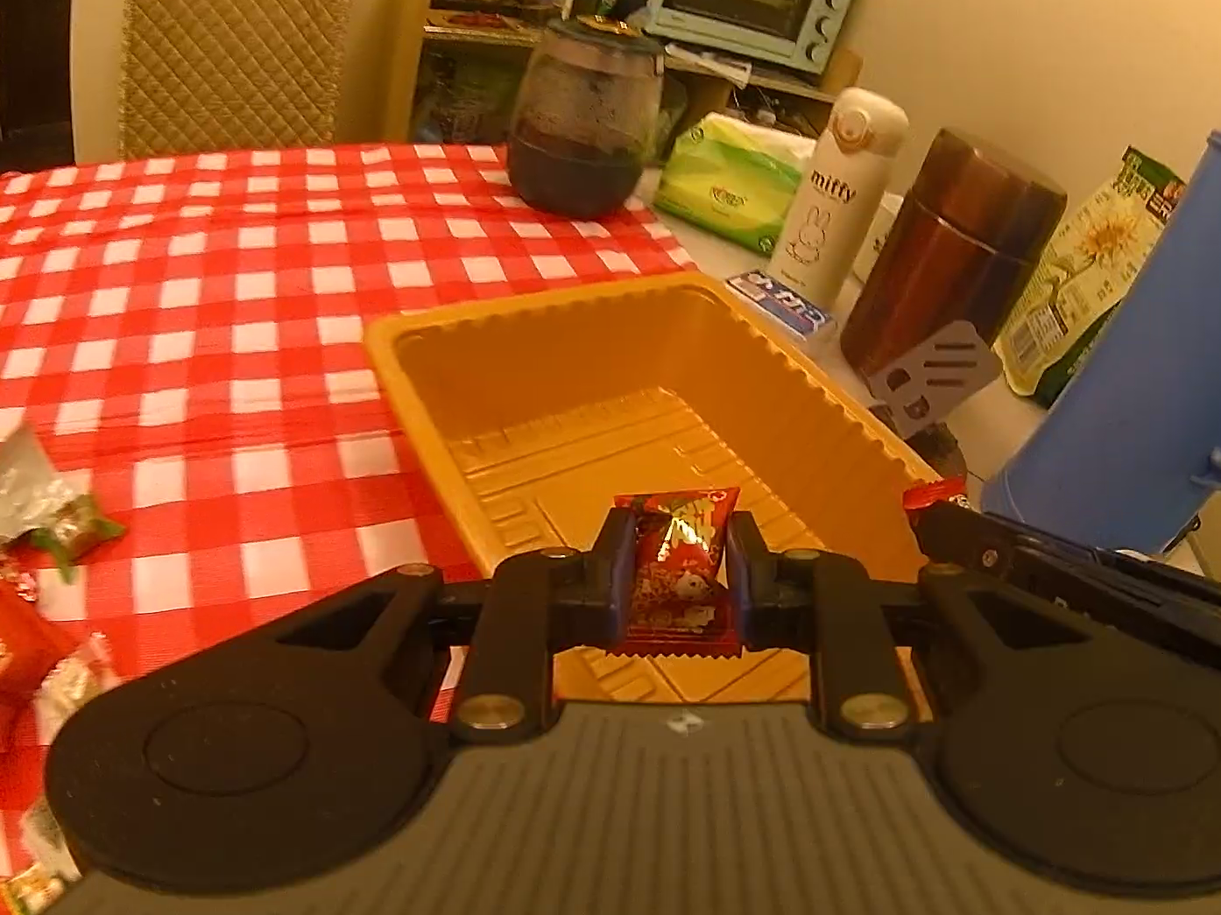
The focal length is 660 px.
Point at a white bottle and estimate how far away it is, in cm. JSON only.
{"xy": [842, 180], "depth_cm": 48.2}
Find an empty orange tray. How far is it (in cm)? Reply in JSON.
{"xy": [614, 373], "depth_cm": 37.2}
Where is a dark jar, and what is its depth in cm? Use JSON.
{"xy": [583, 119], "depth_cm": 49.6}
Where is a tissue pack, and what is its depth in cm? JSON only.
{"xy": [728, 180], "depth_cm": 60.0}
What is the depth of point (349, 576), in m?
0.238
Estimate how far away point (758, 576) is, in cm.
10.2
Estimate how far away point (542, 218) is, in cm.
53.6
